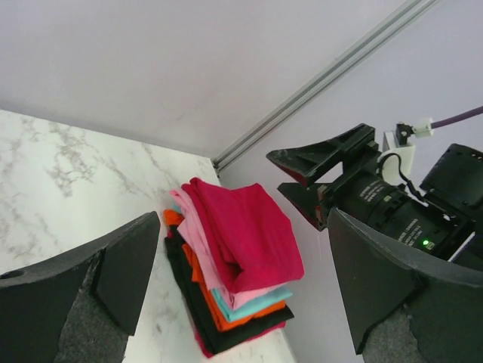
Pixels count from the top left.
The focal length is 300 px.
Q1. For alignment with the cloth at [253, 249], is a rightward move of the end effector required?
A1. Yep.

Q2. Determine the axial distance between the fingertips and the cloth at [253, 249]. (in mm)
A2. ~141 millimeters.

